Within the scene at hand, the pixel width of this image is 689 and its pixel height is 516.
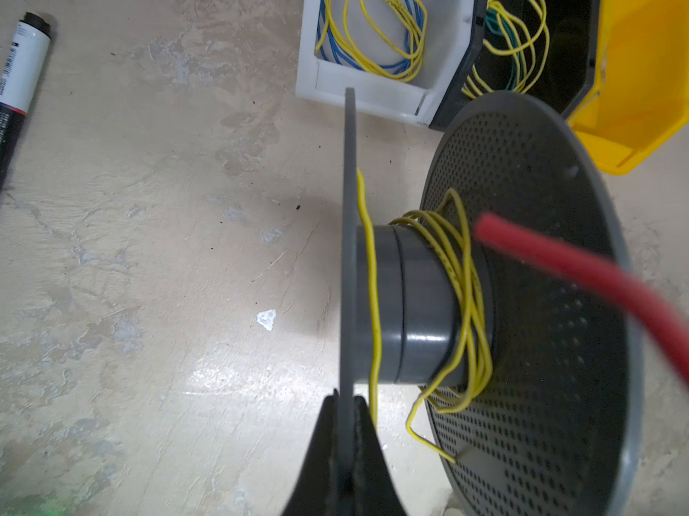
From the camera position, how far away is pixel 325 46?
0.239 metres

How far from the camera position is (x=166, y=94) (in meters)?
0.236

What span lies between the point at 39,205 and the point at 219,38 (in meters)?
0.188

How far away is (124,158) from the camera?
23.1 cm

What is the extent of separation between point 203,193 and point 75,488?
239 mm

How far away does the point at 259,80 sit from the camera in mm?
252

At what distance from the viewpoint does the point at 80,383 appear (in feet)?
0.759

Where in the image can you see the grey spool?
(420, 303)

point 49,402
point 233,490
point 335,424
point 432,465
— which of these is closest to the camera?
point 335,424

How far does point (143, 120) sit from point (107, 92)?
30 millimetres

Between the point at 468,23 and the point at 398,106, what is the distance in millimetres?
71

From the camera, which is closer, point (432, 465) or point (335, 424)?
point (335, 424)

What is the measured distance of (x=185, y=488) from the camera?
25.2 cm

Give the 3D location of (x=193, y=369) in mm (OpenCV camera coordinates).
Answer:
(-127, 88, 250)

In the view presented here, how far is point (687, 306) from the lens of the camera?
1.272 ft

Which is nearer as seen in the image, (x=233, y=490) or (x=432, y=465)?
(x=233, y=490)

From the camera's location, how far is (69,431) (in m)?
0.231

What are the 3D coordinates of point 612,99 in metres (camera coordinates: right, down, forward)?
(0.308, -0.170, 0.324)
